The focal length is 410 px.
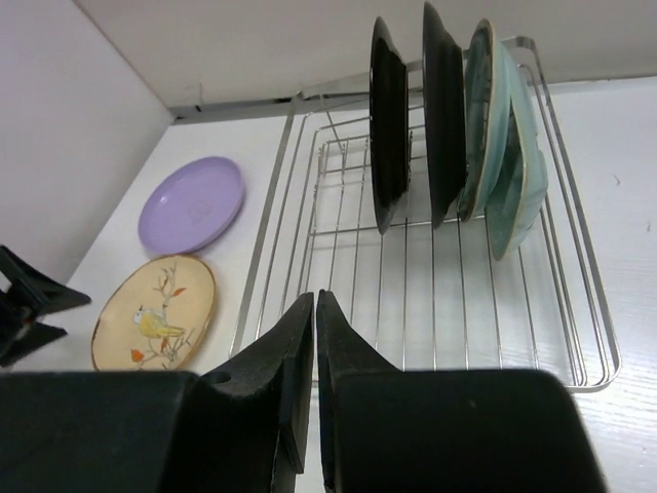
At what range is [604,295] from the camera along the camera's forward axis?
0.39m

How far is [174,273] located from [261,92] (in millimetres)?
393

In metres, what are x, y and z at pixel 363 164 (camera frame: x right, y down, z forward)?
(0.048, -0.122, 0.587)

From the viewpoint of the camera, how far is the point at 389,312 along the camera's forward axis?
1.492 ft

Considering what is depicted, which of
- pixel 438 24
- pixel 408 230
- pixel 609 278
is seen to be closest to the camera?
pixel 438 24

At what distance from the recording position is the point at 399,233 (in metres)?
0.51

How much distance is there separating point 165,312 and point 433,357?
37.3cm

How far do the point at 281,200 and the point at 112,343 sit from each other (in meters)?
0.31

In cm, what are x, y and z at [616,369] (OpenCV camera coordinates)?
(24.9, 10.4, 34.9)

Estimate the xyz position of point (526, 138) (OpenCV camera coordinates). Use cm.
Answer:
(16.1, -9.1, 33.1)

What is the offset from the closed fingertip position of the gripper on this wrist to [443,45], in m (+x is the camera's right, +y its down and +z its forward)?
(0.100, -0.188, 0.185)

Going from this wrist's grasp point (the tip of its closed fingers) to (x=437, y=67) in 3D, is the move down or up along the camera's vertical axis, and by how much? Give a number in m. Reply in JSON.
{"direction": "up", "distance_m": 0.166}

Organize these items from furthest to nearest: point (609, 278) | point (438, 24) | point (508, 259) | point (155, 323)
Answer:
point (155, 323) > point (508, 259) > point (609, 278) > point (438, 24)

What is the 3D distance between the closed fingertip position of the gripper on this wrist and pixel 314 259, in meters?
0.38

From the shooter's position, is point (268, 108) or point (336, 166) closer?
point (336, 166)

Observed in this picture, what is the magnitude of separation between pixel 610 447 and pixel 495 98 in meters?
0.30

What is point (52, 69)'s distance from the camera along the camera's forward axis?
0.70 m

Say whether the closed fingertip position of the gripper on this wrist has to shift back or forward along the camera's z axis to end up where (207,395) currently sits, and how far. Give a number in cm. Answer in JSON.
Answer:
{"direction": "back", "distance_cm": 11.4}

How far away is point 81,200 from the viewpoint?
76.1cm

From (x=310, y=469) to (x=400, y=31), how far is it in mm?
640

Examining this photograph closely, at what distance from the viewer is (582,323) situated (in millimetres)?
379

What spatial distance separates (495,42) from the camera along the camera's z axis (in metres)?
0.33

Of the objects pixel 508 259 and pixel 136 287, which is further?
pixel 136 287

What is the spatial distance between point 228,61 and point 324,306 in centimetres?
73.2

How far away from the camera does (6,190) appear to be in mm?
653

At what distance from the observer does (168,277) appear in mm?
600
